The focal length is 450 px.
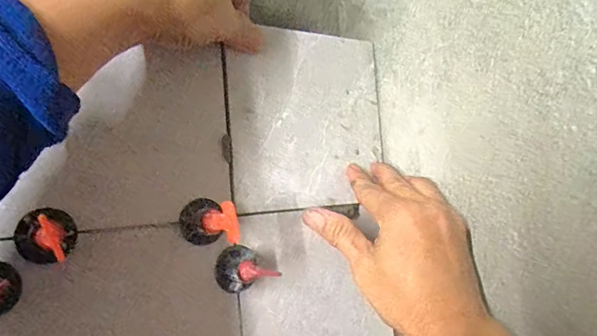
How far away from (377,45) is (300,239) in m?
0.195

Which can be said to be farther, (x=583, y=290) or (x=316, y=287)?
(x=316, y=287)

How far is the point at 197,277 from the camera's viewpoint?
314 mm

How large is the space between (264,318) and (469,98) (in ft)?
0.752

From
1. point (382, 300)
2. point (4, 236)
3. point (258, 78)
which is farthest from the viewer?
point (258, 78)

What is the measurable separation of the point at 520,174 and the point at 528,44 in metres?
0.089

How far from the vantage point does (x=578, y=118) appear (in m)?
0.286

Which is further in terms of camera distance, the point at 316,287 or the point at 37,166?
the point at 316,287

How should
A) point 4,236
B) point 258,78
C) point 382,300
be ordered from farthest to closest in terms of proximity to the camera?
1. point 258,78
2. point 382,300
3. point 4,236

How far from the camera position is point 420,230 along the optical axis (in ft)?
0.975

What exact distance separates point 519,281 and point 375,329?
0.436ft

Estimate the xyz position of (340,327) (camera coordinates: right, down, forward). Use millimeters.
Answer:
(35, 133, 378)

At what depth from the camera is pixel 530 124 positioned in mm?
310

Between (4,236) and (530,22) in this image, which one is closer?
(4,236)

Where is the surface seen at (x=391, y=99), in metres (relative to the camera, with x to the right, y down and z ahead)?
(0.084, -0.063, 0.412)

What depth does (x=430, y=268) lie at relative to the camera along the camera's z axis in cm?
28.7

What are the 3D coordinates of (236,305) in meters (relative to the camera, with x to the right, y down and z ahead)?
(-0.045, 0.099, 0.328)

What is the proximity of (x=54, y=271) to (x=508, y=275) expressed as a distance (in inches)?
11.92

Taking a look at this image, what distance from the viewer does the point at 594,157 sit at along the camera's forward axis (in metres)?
0.279

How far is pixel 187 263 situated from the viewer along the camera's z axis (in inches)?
12.28

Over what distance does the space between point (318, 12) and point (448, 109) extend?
169 millimetres

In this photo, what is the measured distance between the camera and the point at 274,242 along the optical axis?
1.153ft

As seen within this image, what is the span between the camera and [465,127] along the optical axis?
1.155 feet
